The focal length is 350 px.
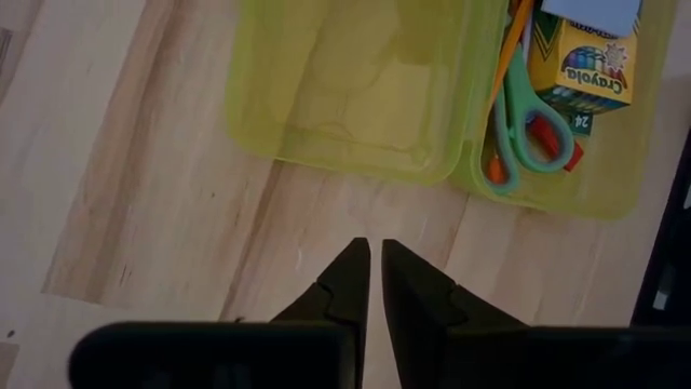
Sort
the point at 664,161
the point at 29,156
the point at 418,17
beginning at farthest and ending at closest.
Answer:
the point at 664,161 → the point at 418,17 → the point at 29,156

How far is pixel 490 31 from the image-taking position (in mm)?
204

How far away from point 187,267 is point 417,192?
149mm

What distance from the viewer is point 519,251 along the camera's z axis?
26.1 centimetres

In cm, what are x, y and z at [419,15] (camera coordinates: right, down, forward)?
(4.7, -11.9, 22.7)

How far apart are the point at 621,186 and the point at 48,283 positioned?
0.366m

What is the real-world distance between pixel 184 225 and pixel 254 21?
0.124 metres

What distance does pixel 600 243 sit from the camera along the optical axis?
0.929 feet

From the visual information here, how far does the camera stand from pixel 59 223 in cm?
18.1

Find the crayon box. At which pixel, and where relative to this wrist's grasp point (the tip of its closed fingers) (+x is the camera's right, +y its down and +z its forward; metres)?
(588,58), offset (0.152, -0.113, 0.123)

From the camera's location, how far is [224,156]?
201 mm

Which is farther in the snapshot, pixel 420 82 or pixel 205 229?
pixel 420 82

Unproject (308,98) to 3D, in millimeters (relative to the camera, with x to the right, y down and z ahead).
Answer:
(-24, -60, 212)

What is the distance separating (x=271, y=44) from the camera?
0.204 m

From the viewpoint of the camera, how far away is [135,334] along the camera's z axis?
0.114 feet

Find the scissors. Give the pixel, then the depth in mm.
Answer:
[529,130], 252 mm

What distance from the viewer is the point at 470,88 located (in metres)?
0.205

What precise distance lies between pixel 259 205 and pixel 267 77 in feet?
0.248

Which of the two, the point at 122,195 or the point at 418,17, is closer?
the point at 122,195

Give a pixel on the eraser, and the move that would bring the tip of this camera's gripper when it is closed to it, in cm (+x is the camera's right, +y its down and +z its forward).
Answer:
[551, 138], offset (13.4, -6.1, 13.7)
